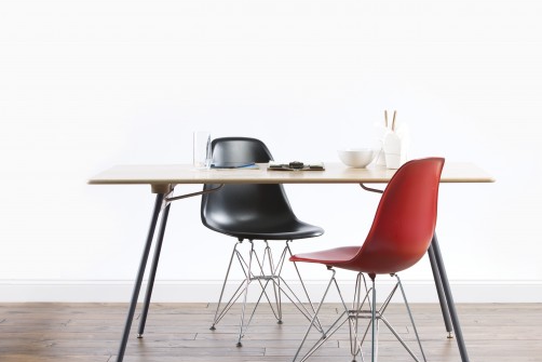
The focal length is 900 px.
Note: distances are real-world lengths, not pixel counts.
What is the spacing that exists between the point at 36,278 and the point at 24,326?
0.60 metres

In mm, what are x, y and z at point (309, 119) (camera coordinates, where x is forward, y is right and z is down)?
(4904, 208, -334)

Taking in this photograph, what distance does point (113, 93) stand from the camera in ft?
16.1

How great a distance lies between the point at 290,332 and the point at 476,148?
149cm

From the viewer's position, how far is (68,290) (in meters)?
4.94

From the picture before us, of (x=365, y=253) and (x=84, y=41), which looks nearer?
(x=365, y=253)

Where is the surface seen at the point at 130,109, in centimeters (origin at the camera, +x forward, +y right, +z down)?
(492, -76, -39)

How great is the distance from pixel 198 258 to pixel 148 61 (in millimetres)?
1106

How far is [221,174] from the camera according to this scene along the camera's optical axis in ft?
12.2

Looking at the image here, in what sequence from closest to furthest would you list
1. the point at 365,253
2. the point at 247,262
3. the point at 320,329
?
the point at 365,253 → the point at 320,329 → the point at 247,262

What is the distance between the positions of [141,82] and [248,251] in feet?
3.56

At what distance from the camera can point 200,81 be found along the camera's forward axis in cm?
491

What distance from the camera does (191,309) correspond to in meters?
4.75

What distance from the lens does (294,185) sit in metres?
4.93

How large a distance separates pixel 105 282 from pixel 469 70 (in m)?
2.28

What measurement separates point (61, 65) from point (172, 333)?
5.36ft

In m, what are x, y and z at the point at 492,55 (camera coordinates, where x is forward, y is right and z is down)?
(4.84, 1.19, -0.67)

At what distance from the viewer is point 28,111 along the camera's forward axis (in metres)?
4.94

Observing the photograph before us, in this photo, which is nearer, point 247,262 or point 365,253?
point 365,253

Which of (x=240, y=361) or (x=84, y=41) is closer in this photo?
(x=240, y=361)

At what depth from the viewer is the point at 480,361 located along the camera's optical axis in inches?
150

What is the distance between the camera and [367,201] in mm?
4927

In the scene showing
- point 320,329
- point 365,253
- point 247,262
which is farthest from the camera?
point 247,262
